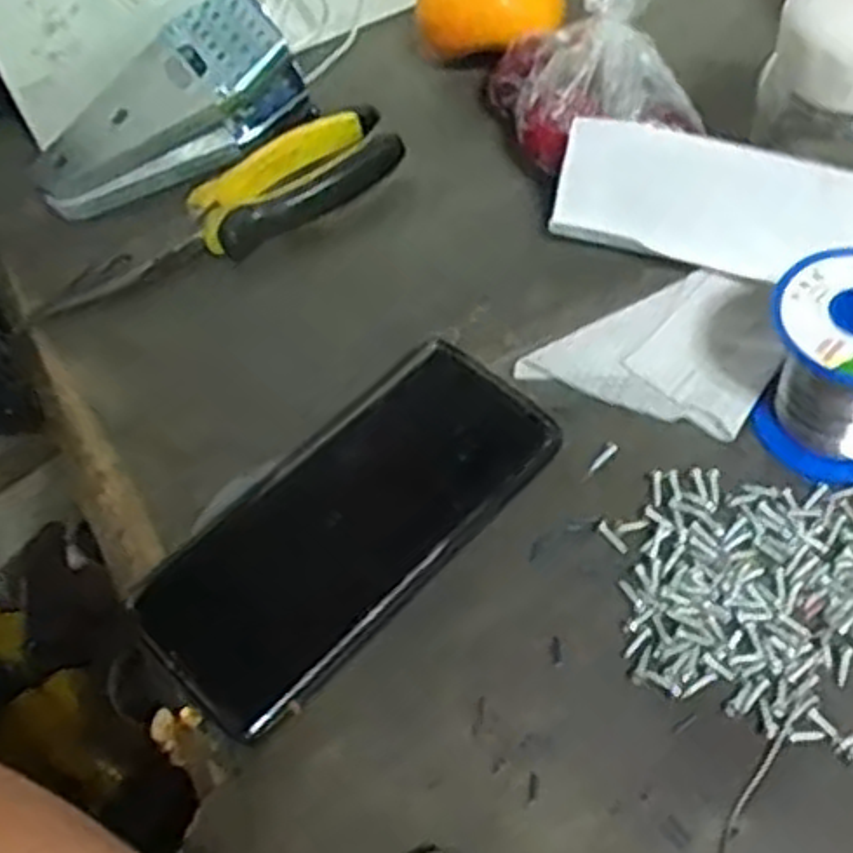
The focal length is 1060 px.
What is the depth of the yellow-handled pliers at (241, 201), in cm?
48.6
